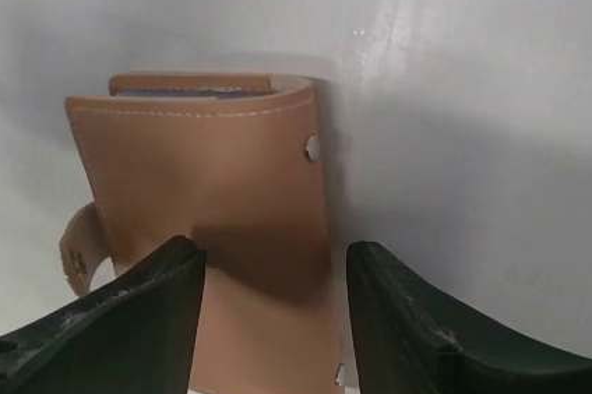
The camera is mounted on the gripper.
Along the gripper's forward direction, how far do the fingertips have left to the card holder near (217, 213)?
0.6 centimeters
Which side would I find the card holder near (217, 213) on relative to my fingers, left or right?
left
